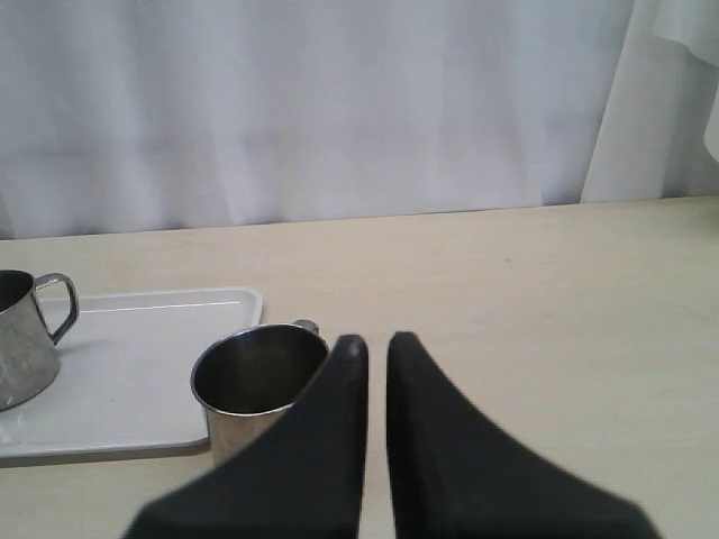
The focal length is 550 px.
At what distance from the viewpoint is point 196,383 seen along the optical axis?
0.330 meters

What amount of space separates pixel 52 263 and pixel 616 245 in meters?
0.662

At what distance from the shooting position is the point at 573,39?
647mm

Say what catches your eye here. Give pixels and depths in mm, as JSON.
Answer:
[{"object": "white curtain", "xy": [336, 101], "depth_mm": 665}]

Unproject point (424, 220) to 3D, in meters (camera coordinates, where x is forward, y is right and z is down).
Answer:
(0.733, 0.087, -0.036)

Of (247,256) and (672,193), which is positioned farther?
(672,193)

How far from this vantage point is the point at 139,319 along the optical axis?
0.543 m

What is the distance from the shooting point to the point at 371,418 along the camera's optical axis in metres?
0.413

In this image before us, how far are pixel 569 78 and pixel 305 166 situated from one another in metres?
0.338

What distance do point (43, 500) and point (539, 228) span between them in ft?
1.894

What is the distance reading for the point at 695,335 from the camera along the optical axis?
0.491 metres

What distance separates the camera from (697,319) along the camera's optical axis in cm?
51.3

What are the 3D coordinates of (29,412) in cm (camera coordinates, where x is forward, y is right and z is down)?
(43.1, -25.4, 12.8)

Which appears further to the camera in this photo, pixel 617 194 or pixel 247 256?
pixel 617 194

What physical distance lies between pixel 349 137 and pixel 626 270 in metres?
0.351

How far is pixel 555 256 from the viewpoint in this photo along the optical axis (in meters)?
0.629

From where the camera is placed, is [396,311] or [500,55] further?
[500,55]

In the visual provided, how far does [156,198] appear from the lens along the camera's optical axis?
0.720 m
